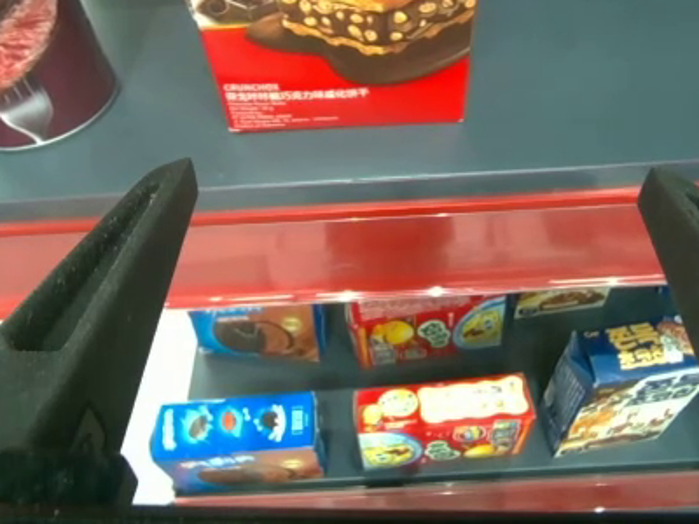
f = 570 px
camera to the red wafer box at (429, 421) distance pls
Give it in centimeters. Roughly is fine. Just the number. 46
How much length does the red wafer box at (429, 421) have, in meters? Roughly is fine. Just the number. 0.15
